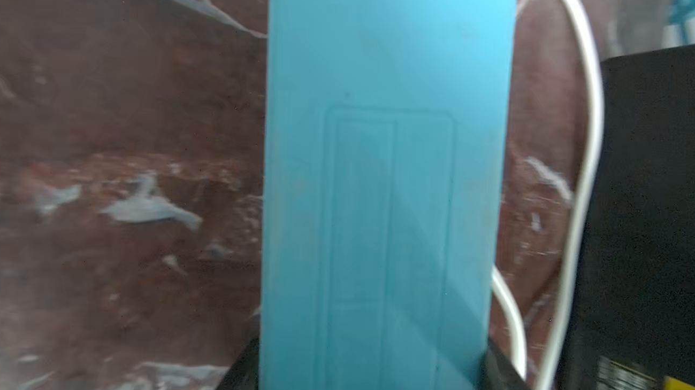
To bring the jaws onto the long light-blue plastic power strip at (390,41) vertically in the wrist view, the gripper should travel 0.07 metres up.
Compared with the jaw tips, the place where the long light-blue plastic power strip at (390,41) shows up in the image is higher.
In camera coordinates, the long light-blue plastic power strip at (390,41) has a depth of 0.07 metres.
